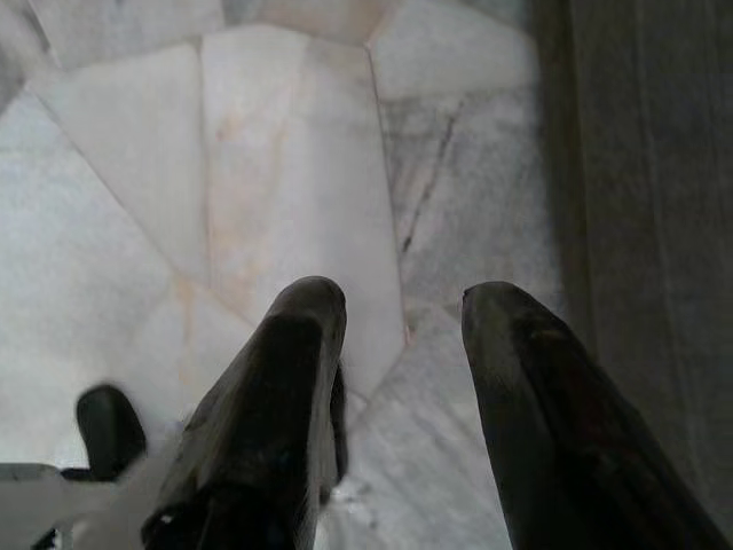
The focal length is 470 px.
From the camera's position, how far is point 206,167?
0.634m

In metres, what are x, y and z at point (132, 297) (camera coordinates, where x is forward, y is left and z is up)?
(0.631, 0.316, -0.041)

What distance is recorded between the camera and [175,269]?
63.1cm

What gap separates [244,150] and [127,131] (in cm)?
16.3

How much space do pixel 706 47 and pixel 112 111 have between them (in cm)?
66.2

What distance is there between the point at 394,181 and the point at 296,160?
13.9 cm

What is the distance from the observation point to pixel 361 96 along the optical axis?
0.641 meters

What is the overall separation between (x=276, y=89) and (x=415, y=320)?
37.1cm

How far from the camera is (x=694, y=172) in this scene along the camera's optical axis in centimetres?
28.8

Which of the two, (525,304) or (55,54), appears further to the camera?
(55,54)

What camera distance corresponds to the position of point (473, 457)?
2.069 ft

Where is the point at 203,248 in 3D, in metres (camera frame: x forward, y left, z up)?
(0.632, 0.219, 0.027)

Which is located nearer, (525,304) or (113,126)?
(525,304)

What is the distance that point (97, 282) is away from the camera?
0.631 m

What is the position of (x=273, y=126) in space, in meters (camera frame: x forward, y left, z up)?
(0.637, 0.125, 0.194)

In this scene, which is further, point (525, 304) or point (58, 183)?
point (58, 183)

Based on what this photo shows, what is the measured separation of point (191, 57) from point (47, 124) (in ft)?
0.711

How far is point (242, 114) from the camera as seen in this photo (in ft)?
2.088

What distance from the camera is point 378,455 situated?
2.073 ft

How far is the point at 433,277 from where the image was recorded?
63.7 cm

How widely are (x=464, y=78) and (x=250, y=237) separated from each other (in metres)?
0.370
